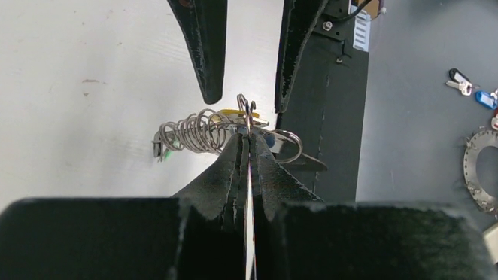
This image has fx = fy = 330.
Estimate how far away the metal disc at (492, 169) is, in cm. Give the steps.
Real size ~ 14.0 cm
Edges: (491, 130), (495, 214)
Apparent size = sqrt((495 - 491)**2 + (214 - 130)**2) = 84 px
Distance from the camera = focal length * real size / apparent size = 330 * 14.0 / 84 = 55.0 cm
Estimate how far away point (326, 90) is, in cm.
47.1
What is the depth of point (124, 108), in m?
0.380
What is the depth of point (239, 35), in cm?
44.5
